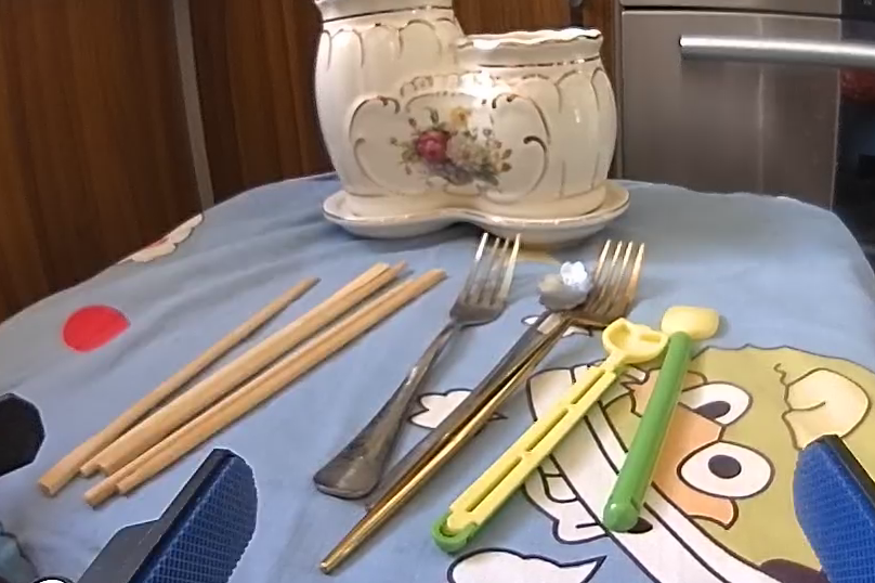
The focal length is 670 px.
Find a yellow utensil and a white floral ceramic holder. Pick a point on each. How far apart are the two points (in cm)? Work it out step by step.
Yellow utensil: at (630, 344), depth ≈ 26.4 cm
White floral ceramic holder: at (438, 118), depth ≈ 35.0 cm
Gap in the image plane ≈ 14.2 cm
Depth gap = 35.0 - 26.4 = 8.6 cm
Straight-line distance = √(gap in the image plane² + depth gap²) = √(14.2² + 8.6²) = 16.6 cm
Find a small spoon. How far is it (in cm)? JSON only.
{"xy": [684, 324], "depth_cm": 27.4}
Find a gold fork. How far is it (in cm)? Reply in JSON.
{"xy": [612, 295], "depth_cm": 30.5}
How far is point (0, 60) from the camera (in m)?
0.412
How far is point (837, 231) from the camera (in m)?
0.379
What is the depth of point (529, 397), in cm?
23.6
